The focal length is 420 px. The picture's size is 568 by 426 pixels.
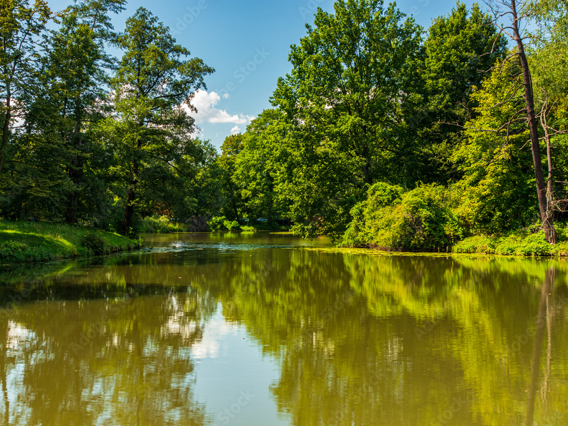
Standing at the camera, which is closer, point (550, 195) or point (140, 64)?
point (550, 195)

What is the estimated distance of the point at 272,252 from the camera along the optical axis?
78.4ft

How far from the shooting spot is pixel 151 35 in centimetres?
2723

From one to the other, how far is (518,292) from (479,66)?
26.2 m

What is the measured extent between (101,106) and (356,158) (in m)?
16.4

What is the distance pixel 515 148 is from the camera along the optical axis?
73.7 ft

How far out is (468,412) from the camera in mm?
4027

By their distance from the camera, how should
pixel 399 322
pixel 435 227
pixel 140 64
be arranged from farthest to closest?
pixel 140 64 → pixel 435 227 → pixel 399 322

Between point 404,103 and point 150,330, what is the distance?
2758 centimetres

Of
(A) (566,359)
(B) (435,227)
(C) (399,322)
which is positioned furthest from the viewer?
(B) (435,227)

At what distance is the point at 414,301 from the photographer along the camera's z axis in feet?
30.9

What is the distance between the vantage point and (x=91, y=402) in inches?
164

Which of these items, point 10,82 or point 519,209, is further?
point 519,209

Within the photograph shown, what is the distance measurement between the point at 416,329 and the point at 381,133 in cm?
2288

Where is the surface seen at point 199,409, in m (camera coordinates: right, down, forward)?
(-0.83, 1.92, 4.08)

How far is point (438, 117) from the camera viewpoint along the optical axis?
29.8 metres

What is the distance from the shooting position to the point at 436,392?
448 centimetres

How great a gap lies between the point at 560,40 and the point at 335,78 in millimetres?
12616

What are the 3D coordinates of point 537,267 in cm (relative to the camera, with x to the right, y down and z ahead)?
(891, 193, 1508)

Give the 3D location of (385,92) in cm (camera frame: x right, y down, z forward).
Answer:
(682, -808, 2852)

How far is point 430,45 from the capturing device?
107 ft

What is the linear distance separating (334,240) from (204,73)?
14.4 meters
